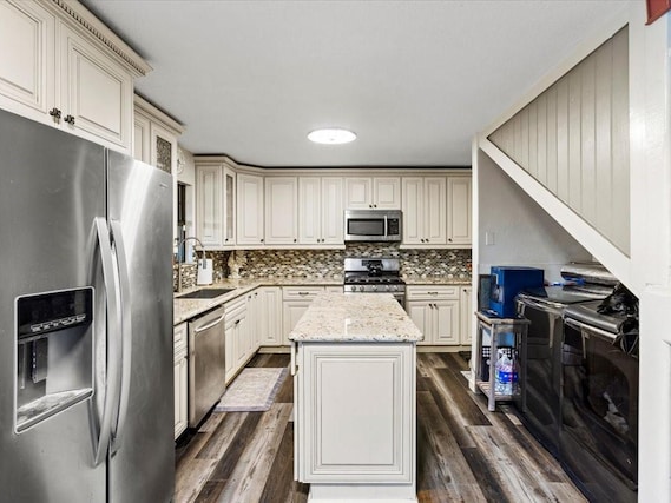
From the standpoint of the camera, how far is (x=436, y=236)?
4.72 meters

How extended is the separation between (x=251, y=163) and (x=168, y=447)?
3434 millimetres

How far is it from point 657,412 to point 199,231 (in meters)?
3.81

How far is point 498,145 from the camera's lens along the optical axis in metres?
2.94

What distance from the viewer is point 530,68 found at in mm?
2093

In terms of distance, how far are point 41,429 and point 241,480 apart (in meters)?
1.32

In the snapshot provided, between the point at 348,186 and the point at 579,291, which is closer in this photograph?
the point at 579,291

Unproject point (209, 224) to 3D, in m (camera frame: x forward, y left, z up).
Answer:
(4.08, 1.35, 0.29)

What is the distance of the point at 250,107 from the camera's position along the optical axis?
271cm

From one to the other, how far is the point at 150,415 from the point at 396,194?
3.75 m

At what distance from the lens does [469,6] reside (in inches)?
60.3

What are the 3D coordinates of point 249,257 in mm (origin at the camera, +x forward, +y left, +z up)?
(5126, 1163, -80)

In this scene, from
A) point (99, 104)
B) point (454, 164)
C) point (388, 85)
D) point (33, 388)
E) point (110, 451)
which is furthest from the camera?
point (454, 164)

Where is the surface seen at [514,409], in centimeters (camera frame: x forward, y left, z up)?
(290, -142, -125)

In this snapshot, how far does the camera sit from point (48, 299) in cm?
111

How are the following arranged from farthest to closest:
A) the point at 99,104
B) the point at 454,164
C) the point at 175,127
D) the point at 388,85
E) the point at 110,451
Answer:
1. the point at 454,164
2. the point at 175,127
3. the point at 388,85
4. the point at 99,104
5. the point at 110,451

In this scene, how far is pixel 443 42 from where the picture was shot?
1.81 metres

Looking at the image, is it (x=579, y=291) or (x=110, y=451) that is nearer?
(x=110, y=451)

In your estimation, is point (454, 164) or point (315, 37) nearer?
point (315, 37)

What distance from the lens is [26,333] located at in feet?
3.46

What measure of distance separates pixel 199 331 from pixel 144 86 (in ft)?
5.32

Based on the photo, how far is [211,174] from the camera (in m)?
4.12

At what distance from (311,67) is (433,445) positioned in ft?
8.00
